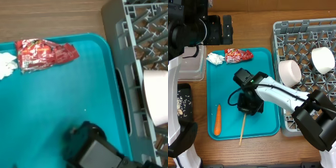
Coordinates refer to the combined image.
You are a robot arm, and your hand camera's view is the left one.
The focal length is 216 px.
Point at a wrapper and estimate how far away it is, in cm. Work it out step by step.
Pixel: (46, 53)
Edge pixels: (17, 56), (75, 49)
Span in pixels = sqrt((75 - 17)**2 + (56 - 49)**2) = 58 px
True span ~ 13.1 cm
Distance from the camera = focal length * true span / span in pixels = 216 * 13.1 / 58 = 48.8 cm
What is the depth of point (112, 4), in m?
0.50
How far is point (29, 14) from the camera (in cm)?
51.1
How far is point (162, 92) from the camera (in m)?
0.40
